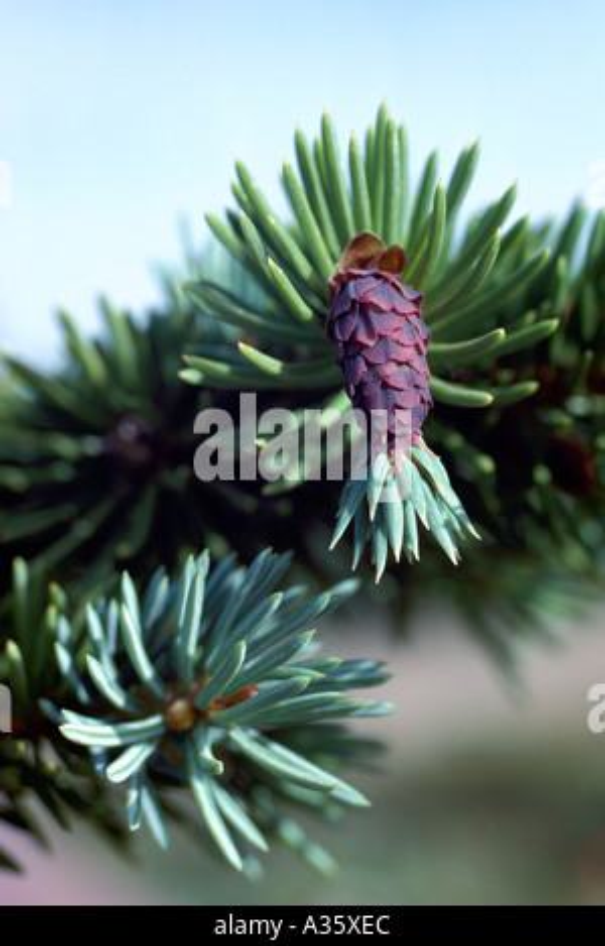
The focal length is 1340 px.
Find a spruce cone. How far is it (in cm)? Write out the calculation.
Position in the image: (382, 341)
Endpoints: (359, 234), (400, 456)
Size in the image = √((400 - 359)² + (456 - 234)²) = 226 px
Real size ≈ 3.0 cm
Depth = focal length × real size / size in the image = 1340 × 3.0 / 226 = 17.8 cm
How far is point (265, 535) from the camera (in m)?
0.24
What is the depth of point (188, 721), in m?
0.19
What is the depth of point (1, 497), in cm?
25.4
